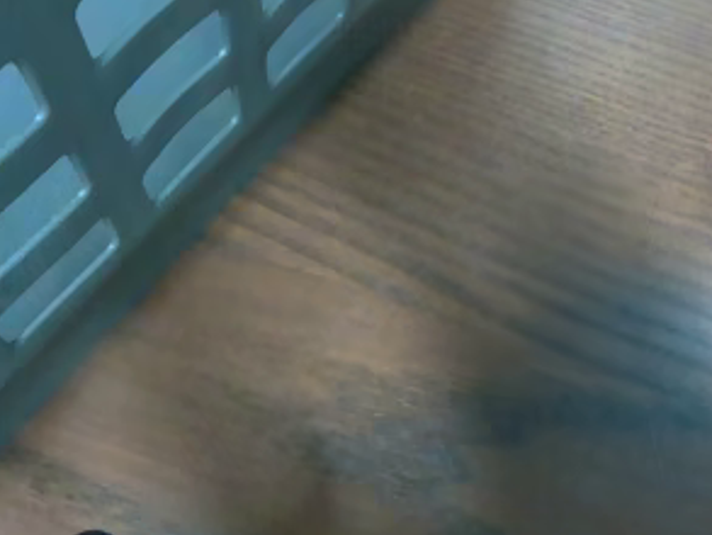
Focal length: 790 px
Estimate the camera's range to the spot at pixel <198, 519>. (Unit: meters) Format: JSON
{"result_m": 0.174}
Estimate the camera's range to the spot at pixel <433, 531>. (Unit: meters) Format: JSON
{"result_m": 0.171}
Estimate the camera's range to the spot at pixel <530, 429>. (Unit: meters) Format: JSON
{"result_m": 0.180}
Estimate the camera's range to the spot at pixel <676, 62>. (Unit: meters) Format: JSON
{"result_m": 0.225}
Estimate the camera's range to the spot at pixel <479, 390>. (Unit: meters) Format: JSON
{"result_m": 0.184}
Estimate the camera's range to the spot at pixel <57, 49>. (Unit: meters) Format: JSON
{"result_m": 0.130}
